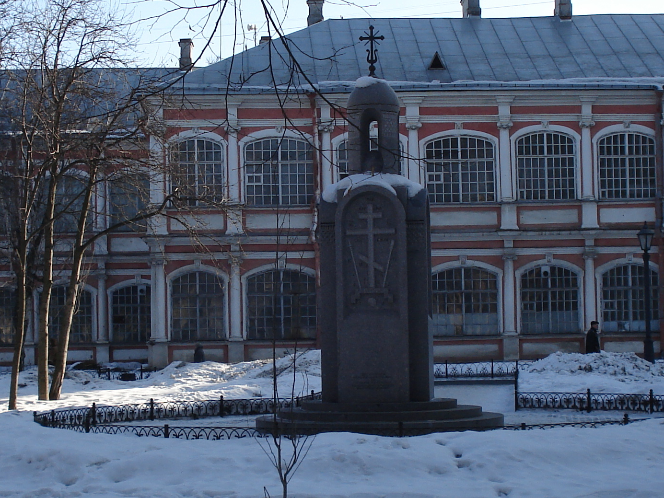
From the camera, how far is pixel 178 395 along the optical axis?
20.1 metres

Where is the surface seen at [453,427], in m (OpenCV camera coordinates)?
(1.32, 1.95, 10.92)

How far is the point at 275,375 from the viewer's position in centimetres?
597

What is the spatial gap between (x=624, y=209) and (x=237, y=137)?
1243 cm

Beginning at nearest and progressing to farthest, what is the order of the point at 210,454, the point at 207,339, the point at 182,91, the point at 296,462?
the point at 182,91
the point at 296,462
the point at 210,454
the point at 207,339

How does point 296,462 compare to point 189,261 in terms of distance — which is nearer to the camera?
point 296,462

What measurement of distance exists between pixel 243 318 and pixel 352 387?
2048 cm

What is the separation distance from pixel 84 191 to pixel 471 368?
40.5 feet

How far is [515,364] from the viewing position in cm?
2590

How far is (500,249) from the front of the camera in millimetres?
31884

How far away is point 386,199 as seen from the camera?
11.2m

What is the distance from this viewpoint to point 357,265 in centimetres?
1129

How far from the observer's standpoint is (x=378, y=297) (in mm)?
11270

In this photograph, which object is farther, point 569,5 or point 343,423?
point 569,5

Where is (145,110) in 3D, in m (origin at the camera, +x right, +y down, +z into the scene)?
(-3.10, -2.28, 16.68)

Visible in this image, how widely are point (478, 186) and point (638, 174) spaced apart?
16.7 ft

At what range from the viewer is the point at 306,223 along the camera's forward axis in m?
32.1

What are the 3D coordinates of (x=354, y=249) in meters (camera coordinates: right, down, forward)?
(0.25, 0.01, 11.30)

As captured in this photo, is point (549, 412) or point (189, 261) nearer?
point (549, 412)

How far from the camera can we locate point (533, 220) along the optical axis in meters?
32.1

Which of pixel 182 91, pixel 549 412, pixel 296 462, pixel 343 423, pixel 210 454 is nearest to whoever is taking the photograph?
pixel 182 91

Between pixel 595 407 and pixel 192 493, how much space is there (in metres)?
8.14

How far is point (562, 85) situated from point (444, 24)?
5935 mm
